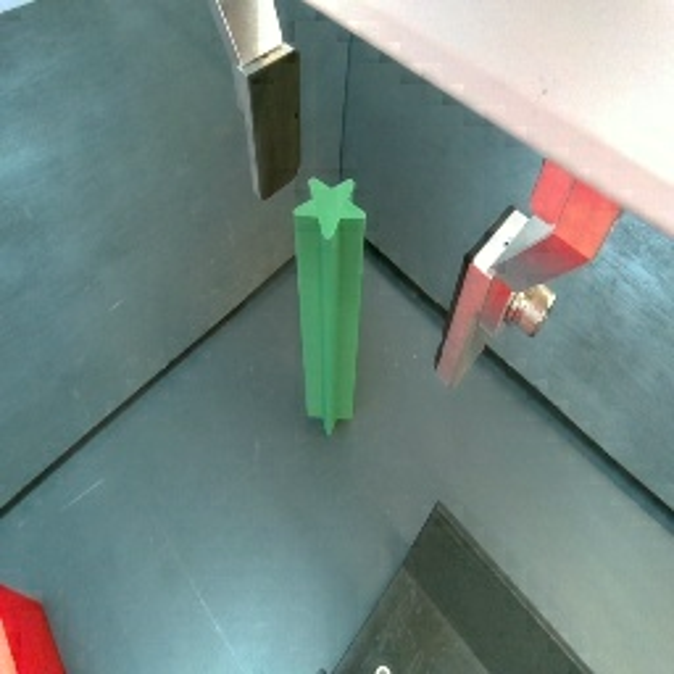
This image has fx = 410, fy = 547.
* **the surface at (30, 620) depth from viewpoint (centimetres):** 23.6
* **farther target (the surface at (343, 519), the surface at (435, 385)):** surface at (435, 385)
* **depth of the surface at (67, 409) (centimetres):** 29.5
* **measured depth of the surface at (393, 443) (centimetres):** 30.9
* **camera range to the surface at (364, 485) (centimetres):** 29.4
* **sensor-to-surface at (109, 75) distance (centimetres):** 30.1
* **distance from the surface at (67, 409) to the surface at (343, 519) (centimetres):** 20.7
